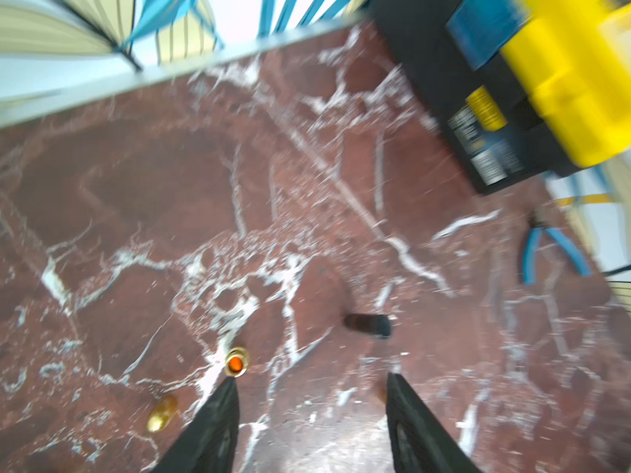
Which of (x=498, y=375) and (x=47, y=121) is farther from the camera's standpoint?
(x=498, y=375)

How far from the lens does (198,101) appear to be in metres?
0.321

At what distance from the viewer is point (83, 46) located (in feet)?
0.905

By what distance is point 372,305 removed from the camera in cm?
31.9

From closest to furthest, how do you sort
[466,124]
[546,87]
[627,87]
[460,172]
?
[627,87], [546,87], [466,124], [460,172]

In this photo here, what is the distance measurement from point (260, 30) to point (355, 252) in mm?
327

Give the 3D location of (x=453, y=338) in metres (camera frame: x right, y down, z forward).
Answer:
(0.174, 0.121, 0.337)

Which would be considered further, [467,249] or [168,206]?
[467,249]

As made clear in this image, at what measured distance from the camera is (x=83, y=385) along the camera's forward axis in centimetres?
23.3

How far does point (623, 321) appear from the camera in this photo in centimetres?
41.9

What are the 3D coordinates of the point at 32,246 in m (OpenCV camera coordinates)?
(-0.267, 0.009, 0.246)

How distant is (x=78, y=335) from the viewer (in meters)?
0.240

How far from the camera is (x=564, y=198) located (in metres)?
0.487

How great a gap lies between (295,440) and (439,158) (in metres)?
0.387

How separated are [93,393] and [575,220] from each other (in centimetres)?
73.9

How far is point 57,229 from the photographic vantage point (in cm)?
25.4

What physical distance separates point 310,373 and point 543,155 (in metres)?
0.341

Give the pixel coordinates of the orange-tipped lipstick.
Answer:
[237, 363]
